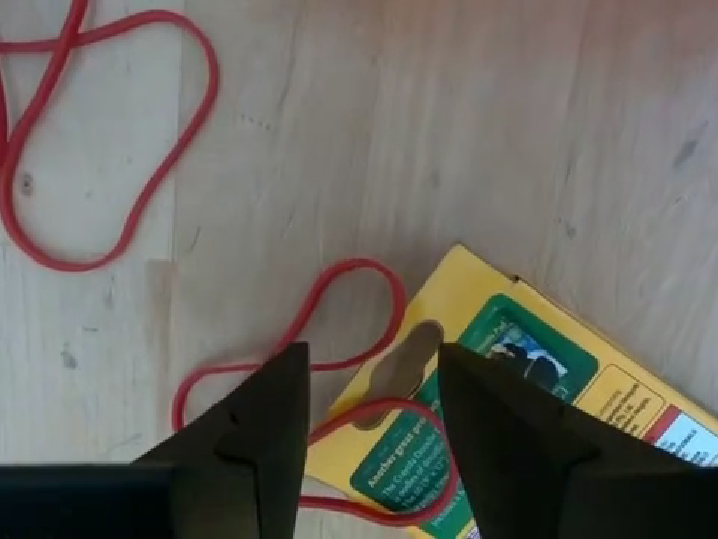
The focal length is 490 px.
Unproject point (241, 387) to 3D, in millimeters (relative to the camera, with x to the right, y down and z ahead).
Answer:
(-20, 20, 81)

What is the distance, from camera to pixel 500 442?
0.077 metres

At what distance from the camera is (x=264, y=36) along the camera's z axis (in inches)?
4.33

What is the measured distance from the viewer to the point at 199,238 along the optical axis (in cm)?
11.9

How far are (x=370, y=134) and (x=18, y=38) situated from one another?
0.084m

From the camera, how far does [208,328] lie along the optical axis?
12.4 centimetres

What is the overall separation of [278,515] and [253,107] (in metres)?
0.087

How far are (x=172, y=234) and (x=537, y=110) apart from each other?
0.093 metres

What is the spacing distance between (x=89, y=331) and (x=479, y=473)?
101mm

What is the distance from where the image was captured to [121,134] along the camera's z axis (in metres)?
0.112

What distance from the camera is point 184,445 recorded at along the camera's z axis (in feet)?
0.200

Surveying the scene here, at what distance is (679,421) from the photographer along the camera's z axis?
0.432 feet

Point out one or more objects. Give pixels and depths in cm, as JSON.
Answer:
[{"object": "yellow-and-green crayon box", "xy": [575, 351], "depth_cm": 12.6}]

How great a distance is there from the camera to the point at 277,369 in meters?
0.089

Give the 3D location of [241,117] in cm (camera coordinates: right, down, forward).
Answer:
(-2.8, -3.6, 11.3)
